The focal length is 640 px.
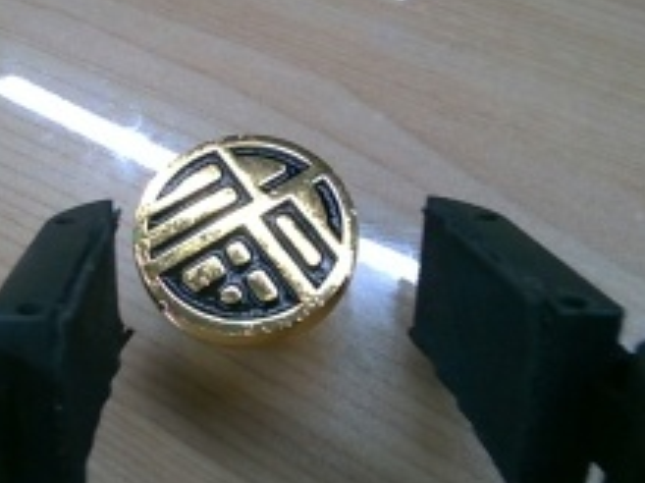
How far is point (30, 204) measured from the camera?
12.4 centimetres

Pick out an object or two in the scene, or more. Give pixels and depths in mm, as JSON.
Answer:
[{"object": "round gold-and-black token", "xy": [248, 237], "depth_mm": 91}]

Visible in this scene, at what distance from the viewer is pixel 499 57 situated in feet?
0.47

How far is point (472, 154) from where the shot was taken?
133 millimetres

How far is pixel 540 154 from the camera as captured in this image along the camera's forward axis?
133 millimetres

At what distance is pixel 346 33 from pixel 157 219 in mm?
76

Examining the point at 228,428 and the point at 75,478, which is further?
the point at 228,428

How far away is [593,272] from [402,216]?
3.4 cm

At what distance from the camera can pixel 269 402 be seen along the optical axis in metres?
0.11

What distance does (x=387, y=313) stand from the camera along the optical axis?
11.8cm

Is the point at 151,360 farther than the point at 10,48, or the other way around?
the point at 10,48

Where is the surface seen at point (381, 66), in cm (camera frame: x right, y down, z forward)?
(1.2, -3.8, 14.2)

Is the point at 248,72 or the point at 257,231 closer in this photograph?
the point at 257,231

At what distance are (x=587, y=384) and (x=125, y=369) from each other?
7.4 cm

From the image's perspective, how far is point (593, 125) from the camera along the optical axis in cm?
13.7

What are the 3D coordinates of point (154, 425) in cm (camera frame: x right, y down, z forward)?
(-2.8, 3.1, 10.7)

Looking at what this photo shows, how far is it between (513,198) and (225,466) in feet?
0.24

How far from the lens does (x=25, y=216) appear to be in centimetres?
12.3
